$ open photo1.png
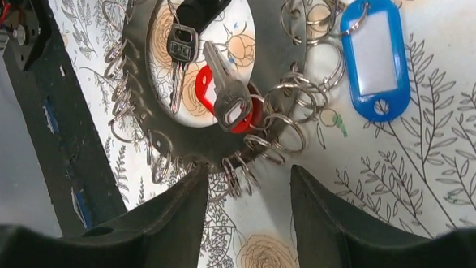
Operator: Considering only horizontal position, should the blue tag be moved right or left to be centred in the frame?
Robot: Left
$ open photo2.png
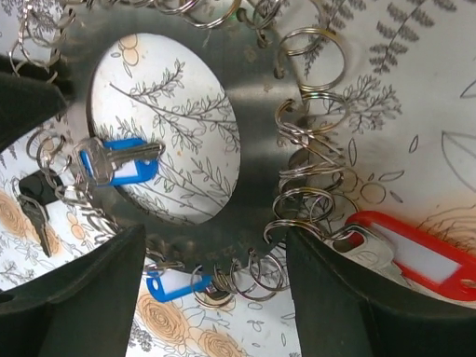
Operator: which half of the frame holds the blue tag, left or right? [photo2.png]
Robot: Left
